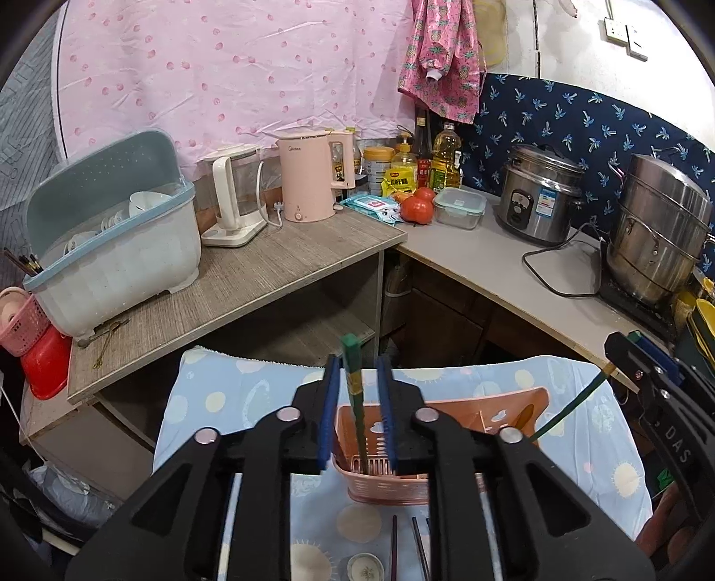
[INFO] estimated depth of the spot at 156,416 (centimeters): 53.7
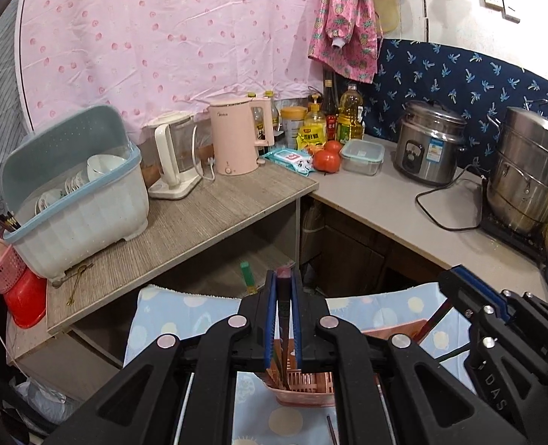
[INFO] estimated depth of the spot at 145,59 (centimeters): 47.1
